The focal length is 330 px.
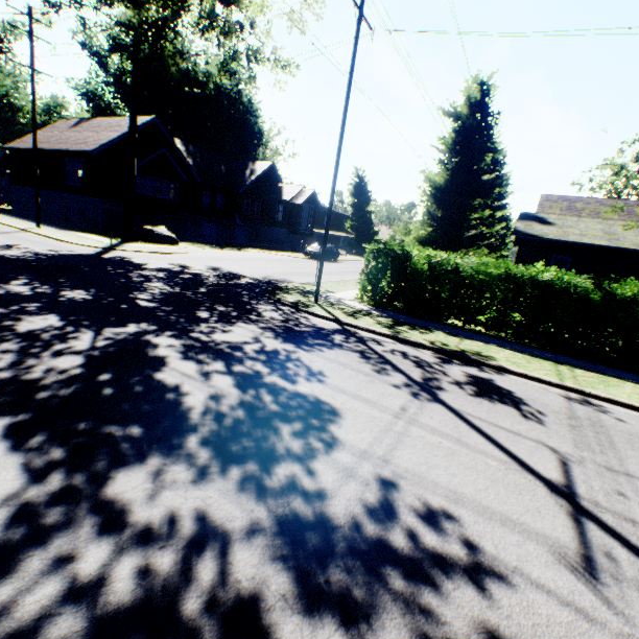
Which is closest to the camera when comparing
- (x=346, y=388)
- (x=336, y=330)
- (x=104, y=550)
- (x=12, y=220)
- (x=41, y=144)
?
(x=104, y=550)

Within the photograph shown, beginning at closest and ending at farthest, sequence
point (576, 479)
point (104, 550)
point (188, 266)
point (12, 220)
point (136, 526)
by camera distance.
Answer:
point (104, 550) < point (136, 526) < point (576, 479) < point (188, 266) < point (12, 220)

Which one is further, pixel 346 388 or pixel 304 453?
pixel 346 388

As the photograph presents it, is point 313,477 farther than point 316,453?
No

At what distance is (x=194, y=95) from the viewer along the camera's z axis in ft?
145

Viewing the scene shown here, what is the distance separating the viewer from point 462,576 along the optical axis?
2.64 metres

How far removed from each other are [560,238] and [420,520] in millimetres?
23437

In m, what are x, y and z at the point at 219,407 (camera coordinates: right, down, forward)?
(-1.33, 1.17, 4.48)

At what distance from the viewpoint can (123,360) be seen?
541 centimetres

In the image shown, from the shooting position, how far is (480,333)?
11.1 meters

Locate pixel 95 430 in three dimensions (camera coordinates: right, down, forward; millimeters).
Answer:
(-2424, 1200, 3665)

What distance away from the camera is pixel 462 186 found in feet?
54.6

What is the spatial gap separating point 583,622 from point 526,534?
752 mm

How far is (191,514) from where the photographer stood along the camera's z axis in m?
2.83

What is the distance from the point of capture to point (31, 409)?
3.85 metres

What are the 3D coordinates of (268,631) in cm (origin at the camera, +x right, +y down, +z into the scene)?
(-31, 193, 210)

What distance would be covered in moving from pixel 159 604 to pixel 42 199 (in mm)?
40642

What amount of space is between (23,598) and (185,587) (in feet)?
3.05

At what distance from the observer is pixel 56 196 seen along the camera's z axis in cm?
3006

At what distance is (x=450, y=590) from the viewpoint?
2521 mm

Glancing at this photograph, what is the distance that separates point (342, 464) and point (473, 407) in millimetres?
3072

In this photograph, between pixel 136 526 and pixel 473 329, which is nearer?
pixel 136 526

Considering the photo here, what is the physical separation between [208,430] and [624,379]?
10.2 m
